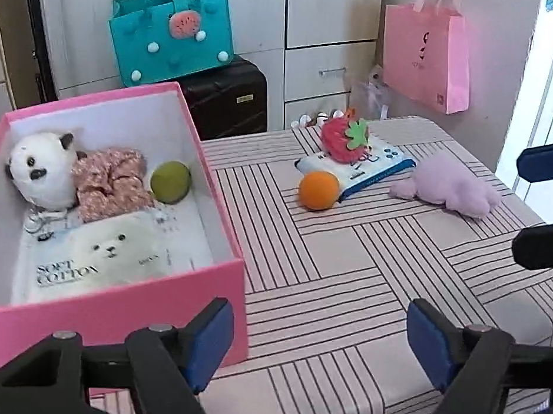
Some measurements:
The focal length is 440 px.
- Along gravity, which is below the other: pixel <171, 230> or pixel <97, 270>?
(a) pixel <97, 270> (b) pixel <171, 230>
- b
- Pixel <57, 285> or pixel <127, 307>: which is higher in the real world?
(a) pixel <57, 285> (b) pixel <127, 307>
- b
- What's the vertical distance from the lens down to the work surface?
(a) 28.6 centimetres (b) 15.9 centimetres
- a
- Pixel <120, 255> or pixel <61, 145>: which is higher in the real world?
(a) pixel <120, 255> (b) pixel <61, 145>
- b
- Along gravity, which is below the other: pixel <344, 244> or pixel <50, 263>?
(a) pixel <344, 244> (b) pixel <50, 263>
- a
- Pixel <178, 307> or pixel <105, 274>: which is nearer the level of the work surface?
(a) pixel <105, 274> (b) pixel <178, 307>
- a
